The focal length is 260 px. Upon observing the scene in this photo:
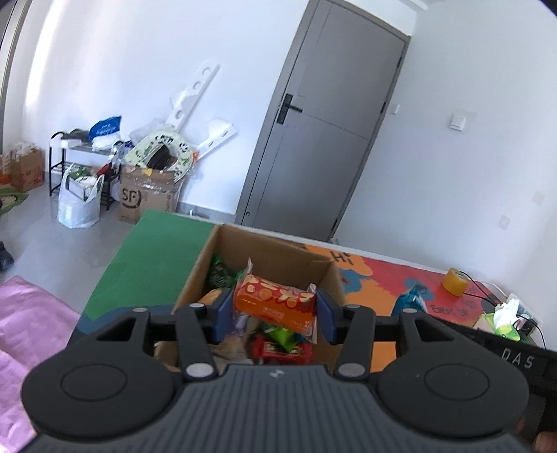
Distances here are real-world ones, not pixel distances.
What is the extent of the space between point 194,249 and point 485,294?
0.925 metres

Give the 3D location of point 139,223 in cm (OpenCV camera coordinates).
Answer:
(-24.6, -1.7, 41.9)

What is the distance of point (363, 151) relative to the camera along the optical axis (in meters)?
1.906

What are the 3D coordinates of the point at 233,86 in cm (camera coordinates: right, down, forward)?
(-29.0, -99.1, 154.2)

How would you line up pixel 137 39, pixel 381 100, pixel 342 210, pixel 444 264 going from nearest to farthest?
pixel 444 264 < pixel 137 39 < pixel 381 100 < pixel 342 210

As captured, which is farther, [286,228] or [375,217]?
[286,228]

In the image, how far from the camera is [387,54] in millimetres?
1525

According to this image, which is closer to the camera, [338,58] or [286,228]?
[338,58]

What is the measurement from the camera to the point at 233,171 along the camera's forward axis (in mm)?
1834

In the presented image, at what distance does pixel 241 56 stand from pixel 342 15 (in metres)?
0.827

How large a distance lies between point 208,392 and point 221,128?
175.9 cm

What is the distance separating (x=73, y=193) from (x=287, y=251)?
5.265 ft

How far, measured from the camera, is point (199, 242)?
434 mm

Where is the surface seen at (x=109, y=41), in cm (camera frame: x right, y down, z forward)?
(-119.9, -137.5, 117.7)

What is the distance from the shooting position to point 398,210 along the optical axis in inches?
57.79

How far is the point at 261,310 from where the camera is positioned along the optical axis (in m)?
0.139

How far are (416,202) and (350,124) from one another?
0.836 meters

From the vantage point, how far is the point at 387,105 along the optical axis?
1.717 metres

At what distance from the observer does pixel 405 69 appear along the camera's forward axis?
1.514 m

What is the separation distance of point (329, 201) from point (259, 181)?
23.32 inches

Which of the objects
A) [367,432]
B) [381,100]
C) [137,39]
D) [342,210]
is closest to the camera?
[367,432]

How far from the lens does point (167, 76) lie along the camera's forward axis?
4.655 feet

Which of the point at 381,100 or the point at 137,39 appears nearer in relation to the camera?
the point at 137,39
